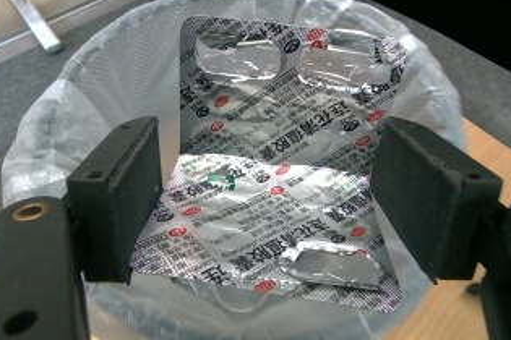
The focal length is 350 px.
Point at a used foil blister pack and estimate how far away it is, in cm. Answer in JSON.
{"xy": [263, 225], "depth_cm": 9.9}
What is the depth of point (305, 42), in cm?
11.1
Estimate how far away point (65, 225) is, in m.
0.068
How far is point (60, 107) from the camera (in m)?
0.195
